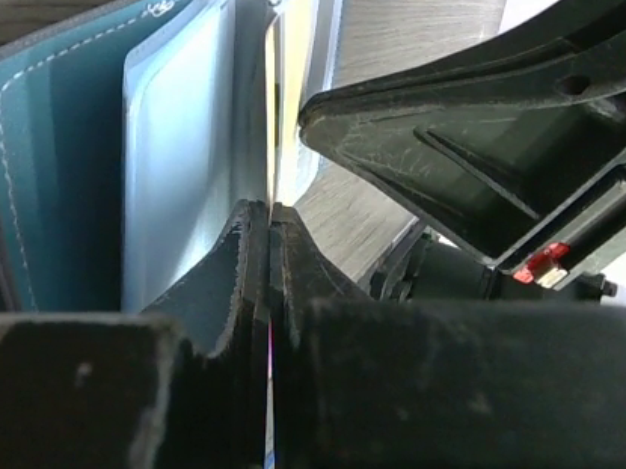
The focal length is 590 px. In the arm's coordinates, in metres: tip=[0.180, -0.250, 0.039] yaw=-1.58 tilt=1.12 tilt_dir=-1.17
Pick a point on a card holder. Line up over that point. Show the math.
Card holder: pixel (74, 110)
Spot straight below the gripper: (214, 207)
Error right in the image: about -0.038 m
Error up in the image: about 0.043 m
Image right, in the arm's axes = (cos(yaw), sin(yaw)) = (cos(-1.58), sin(-1.58)) = (-0.009, -1.000)
Image up, in the arm's axes = (-sin(yaw), cos(yaw)) = (1.000, -0.009)
Move = error right * image right + error up * image up = -0.038 * (-0.009, -1.000) + 0.043 * (1.000, -0.009) = (0.043, 0.038) m
Target = tip + move = (0.180, -0.250) + (0.043, 0.038) = (0.223, -0.212) m
Distance to move = sqrt(0.043^2 + 0.038^2) = 0.057 m
Lined up before moving (within 0.02 m)? 0.057 >= 0.02, so no
